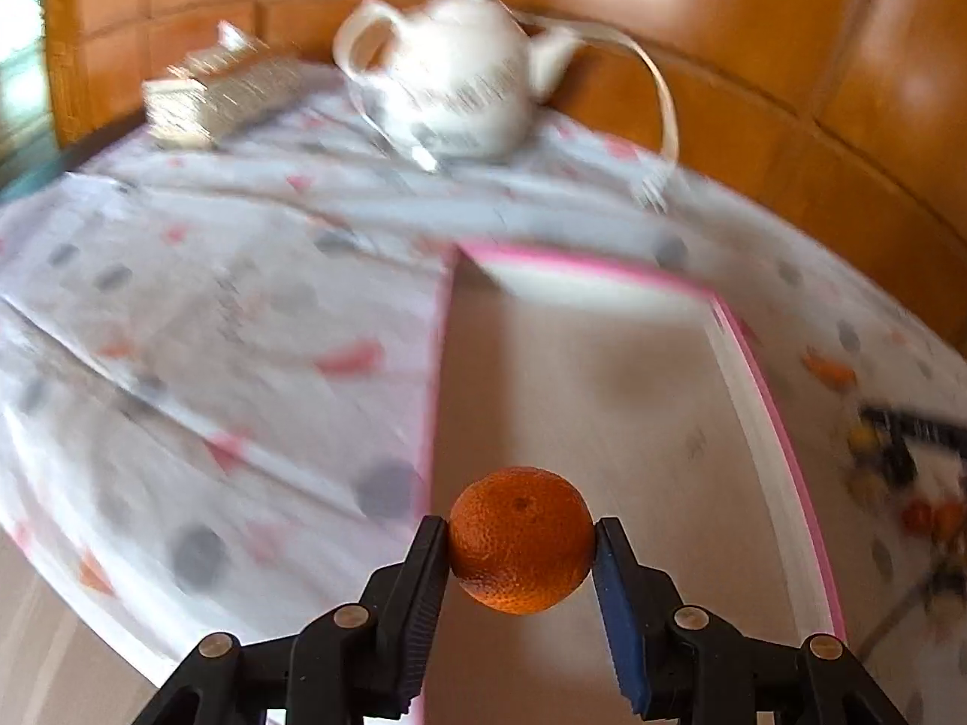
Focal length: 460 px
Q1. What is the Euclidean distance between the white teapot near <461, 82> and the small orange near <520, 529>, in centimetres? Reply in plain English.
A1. Measured in 3D, the distance from the white teapot near <461, 82> to the small orange near <520, 529> is 38.1 cm.

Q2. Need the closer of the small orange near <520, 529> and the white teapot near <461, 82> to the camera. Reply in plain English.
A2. Looking at the small orange near <520, 529> and the white teapot near <461, 82>, the camera sits closer to the small orange.

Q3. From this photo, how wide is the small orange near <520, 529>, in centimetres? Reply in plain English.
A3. The width of the small orange near <520, 529> is 3.5 cm.

